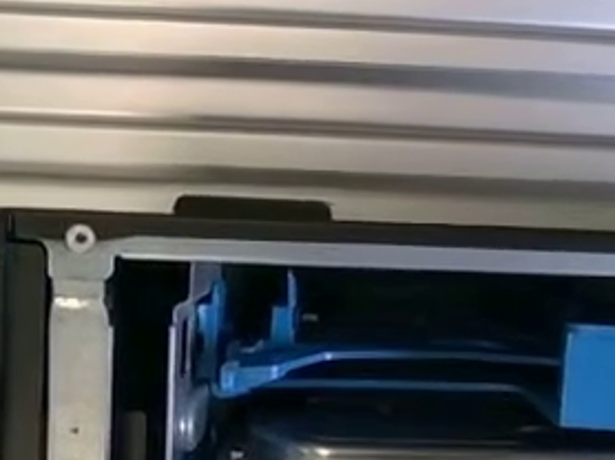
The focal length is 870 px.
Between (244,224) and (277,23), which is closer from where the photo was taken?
(244,224)

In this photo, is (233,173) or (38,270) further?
(233,173)

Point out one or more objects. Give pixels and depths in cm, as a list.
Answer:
- ribbed table [377, 1]: 32.9 cm
- disk [432, 456]: 17.5 cm

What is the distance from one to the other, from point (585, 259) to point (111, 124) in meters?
0.222

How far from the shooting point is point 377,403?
0.191 m

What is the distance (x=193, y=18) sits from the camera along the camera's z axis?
33.1cm

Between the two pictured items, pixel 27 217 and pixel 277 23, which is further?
pixel 277 23

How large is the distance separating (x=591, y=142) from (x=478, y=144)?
0.144ft

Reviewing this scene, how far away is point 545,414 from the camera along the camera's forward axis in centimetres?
18.0

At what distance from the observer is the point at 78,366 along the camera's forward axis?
0.513ft

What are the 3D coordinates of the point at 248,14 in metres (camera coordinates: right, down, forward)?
(-0.021, -0.081, 0.330)

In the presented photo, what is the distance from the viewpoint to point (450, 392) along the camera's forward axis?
0.191 m

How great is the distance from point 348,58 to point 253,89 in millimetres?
38

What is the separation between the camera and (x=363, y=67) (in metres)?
0.330

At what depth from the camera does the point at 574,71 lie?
32.8cm

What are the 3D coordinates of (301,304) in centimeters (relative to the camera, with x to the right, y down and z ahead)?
(-0.1, 1.8, 20.8)

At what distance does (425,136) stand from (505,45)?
46 mm

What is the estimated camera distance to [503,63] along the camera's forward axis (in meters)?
0.329
